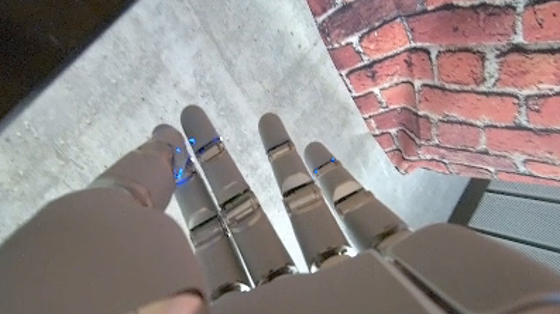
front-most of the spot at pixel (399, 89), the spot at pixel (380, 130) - The spot at pixel (399, 89)
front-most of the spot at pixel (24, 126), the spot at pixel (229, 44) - The spot at pixel (24, 126)
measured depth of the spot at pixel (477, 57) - 59.0 cm
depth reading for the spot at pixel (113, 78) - 56.3 cm
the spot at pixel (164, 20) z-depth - 61.4 cm
